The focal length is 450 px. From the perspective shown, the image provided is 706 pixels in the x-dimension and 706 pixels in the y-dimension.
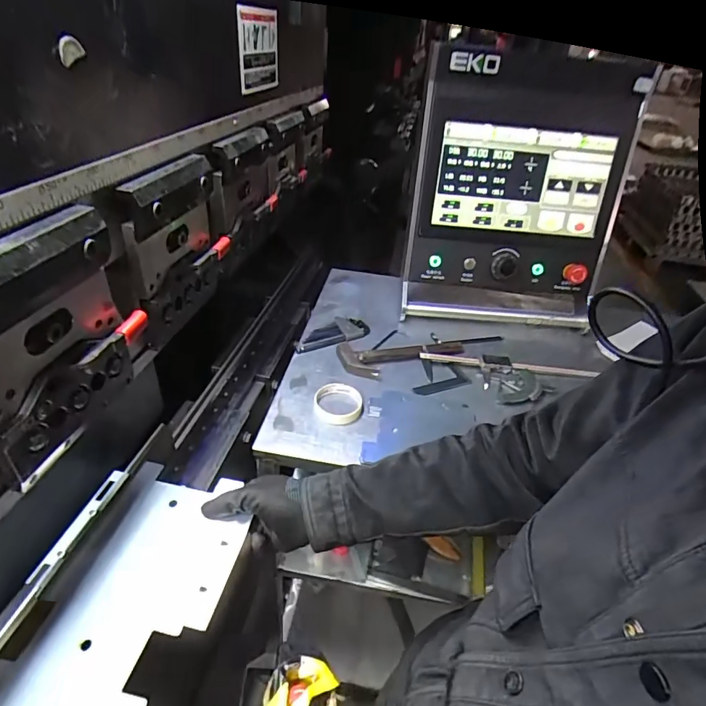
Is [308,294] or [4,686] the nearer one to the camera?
[4,686]

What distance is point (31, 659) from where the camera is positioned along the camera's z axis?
389 mm

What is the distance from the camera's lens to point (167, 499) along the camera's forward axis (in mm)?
530

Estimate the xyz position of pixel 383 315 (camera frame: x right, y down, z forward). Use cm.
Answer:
(6.9, -8.5, 101.9)

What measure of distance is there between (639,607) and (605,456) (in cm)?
10.5

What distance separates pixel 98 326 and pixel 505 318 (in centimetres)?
85.9

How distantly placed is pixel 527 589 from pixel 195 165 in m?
0.523

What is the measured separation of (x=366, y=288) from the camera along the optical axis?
1103 millimetres

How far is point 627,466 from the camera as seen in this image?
11.14 inches

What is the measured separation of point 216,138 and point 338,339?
470 millimetres

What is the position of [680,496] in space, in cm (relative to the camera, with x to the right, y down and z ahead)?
(16.4, 7.2, 22.7)

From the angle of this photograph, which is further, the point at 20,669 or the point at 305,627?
the point at 305,627

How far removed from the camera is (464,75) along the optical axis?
846 mm

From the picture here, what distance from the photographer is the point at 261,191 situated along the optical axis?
745 mm

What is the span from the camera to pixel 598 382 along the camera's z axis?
0.390 m

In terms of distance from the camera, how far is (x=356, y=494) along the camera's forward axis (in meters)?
0.484

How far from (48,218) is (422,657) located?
0.548m

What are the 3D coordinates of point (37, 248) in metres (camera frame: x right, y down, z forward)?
(-0.220, -0.073, 0.313)

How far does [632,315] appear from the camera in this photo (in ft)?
3.676

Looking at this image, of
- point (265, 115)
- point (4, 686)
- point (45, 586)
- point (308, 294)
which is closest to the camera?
point (4, 686)

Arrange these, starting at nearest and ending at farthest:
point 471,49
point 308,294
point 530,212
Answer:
point 471,49 < point 530,212 < point 308,294

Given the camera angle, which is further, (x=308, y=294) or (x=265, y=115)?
(x=308, y=294)

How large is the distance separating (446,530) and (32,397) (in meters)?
0.400
